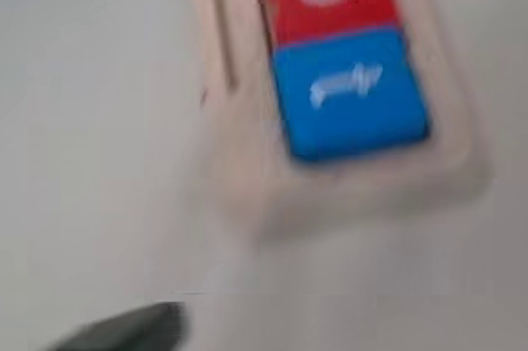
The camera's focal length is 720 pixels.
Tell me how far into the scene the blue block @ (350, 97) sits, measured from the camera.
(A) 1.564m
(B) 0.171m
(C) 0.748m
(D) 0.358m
(B)
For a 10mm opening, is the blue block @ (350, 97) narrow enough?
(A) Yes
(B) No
(B)
